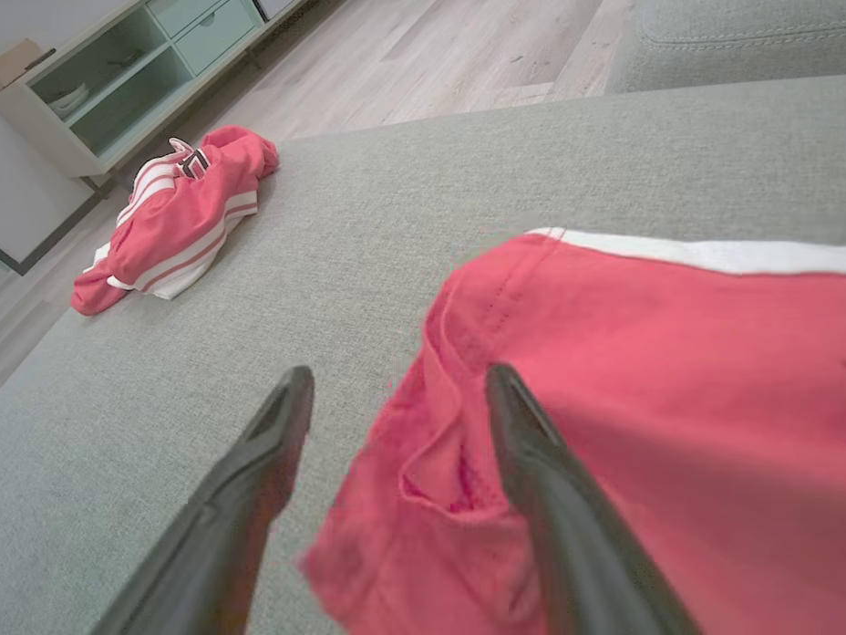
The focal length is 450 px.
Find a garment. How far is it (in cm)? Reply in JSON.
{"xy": [195, 186], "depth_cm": 33.4}
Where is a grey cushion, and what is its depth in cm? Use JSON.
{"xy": [787, 159], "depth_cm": 18.5}
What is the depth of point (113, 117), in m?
1.773
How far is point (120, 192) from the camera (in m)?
1.890
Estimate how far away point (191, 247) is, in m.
0.319
